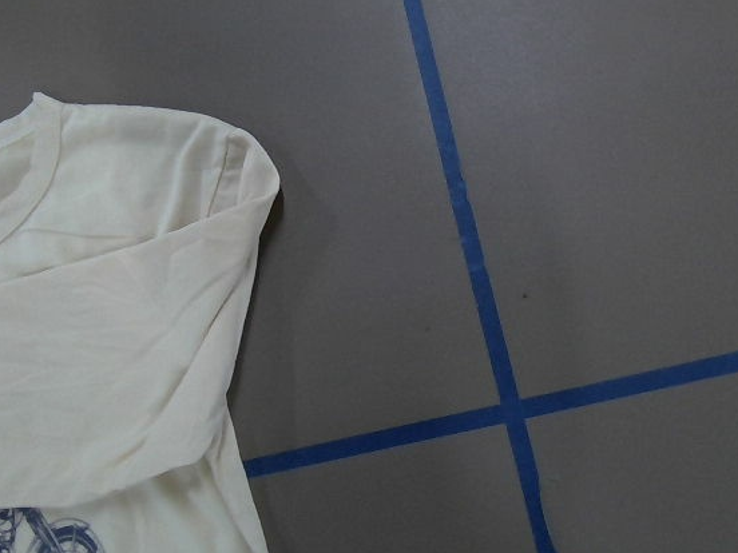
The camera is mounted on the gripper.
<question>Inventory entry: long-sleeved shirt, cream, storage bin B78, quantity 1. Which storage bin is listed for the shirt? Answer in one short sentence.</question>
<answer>The shirt is listed in storage bin B78.</answer>
<question>Measured from the camera, is the spot at column 96, row 283 farther than the spot at column 658, row 522? (yes/no)</question>
<answer>yes</answer>
<question>distance from camera to the shoulder at column 218, row 159? Roughly is fine.</question>
<answer>0.36 m</answer>
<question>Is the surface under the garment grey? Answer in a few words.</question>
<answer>Yes, it's grey.</answer>
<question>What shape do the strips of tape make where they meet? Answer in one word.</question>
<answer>Cross</answer>
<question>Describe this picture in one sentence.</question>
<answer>A cream long-sleeved shirt with a sleeve folded across its front lies on a grey surface marked with crossing strips of blue tape.</answer>
